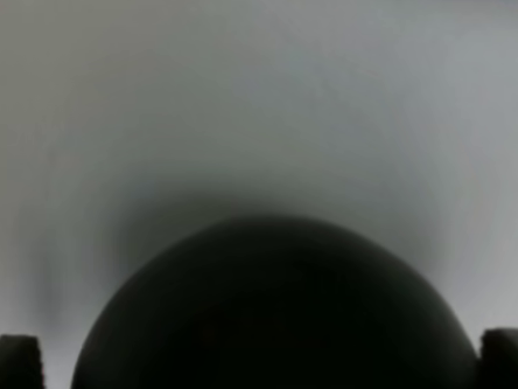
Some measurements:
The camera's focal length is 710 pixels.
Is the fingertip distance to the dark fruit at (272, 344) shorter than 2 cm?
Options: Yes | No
No

